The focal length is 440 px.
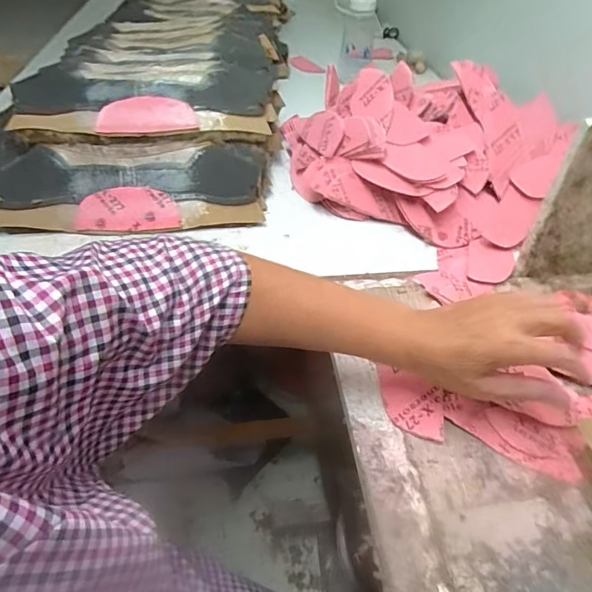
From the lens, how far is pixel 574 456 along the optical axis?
0.37m

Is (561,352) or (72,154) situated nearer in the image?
(561,352)

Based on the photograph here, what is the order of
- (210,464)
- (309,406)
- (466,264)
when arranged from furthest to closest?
(309,406) → (210,464) → (466,264)

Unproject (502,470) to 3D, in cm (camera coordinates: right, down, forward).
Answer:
(17.3, 14.7, 37.0)

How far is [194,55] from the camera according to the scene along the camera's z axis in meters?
0.75

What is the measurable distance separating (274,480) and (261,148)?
79.6 cm

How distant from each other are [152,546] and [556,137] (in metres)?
0.77

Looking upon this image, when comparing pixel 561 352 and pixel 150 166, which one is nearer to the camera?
pixel 561 352

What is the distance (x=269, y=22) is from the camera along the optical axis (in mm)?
1054

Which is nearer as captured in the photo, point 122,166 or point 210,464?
point 122,166

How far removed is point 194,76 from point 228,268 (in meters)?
0.45

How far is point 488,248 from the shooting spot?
1.960 feet

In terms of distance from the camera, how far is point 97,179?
58.7 centimetres

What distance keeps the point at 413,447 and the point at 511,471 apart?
0.266 ft

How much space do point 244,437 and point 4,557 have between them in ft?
2.54

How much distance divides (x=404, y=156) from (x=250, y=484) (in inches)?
33.36

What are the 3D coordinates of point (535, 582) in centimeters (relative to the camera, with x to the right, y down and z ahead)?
(16.7, 20.0, 30.7)

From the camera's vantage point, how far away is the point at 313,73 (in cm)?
115.3

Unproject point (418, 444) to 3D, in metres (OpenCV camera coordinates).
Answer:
(0.108, 0.131, 0.388)

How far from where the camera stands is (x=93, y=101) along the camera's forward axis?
2.034 ft

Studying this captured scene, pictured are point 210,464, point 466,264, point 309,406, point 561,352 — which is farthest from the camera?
point 309,406

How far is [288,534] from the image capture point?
3.236 feet

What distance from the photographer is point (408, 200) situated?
60.4cm
